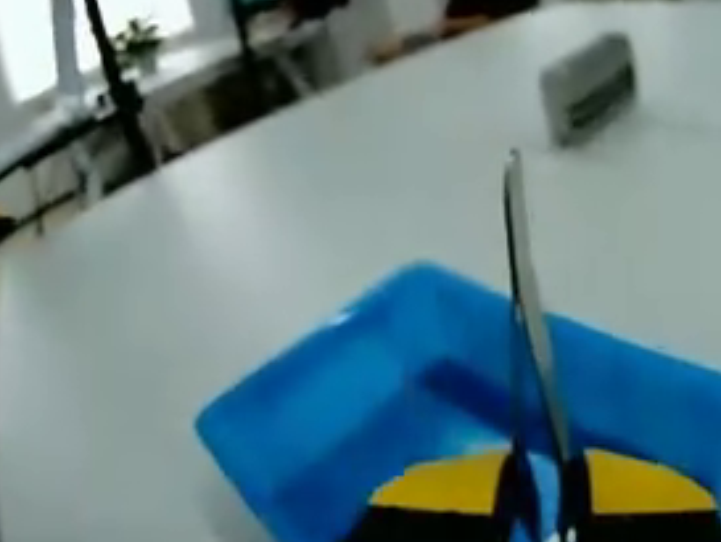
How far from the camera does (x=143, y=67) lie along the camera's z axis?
2673mm

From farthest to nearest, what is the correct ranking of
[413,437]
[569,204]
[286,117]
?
1. [286,117]
2. [569,204]
3. [413,437]

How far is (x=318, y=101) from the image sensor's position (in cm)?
82.0

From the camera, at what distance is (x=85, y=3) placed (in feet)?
2.58

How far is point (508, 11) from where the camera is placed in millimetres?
1802

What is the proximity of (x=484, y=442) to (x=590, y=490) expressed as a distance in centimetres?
13.5

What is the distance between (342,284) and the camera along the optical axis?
1.184ft

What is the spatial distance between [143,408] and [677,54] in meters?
0.67

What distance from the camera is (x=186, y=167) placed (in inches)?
28.52

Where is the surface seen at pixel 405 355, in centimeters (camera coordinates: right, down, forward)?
(1.9, 3.8, 25.5)

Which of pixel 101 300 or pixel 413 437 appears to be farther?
pixel 101 300

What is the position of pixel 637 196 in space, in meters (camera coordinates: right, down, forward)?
(0.181, -0.047, 0.334)

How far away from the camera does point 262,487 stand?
171mm

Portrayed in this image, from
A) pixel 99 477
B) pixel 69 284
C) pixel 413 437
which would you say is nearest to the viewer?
pixel 413 437

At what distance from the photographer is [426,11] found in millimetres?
3410

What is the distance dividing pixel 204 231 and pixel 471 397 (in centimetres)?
34.6

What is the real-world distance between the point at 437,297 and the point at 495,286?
0.257ft

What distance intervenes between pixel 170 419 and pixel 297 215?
22.5 centimetres

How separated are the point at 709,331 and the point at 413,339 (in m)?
0.14

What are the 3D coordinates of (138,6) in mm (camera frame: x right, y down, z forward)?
(-1707, -1724, 3491)

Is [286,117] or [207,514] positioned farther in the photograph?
[286,117]

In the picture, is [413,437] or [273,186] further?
[273,186]

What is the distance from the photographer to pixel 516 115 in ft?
1.73
